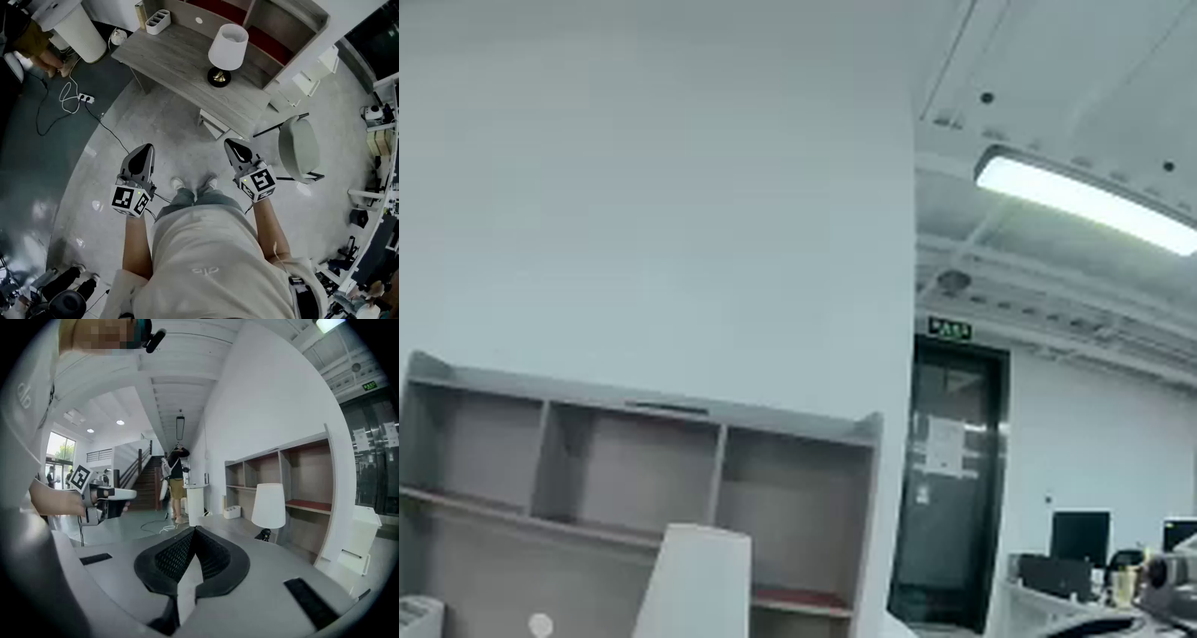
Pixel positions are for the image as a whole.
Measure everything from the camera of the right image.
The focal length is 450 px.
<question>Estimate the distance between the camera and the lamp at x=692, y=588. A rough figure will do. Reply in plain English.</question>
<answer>19 inches, roughly.</answer>
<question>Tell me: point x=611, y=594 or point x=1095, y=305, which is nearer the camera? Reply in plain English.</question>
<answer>It's point x=611, y=594.</answer>
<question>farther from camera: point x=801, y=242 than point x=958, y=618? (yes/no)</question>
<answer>No.</answer>
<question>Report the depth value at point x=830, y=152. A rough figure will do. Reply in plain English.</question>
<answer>The depth is 47 inches.</answer>
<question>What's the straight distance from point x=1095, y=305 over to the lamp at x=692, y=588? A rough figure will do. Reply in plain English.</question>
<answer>About 160 inches apart.</answer>
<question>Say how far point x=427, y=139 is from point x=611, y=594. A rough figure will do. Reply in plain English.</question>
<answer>The distance is about 53 inches.</answer>
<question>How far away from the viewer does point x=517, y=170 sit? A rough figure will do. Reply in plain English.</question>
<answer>About 41 inches from the camera.</answer>
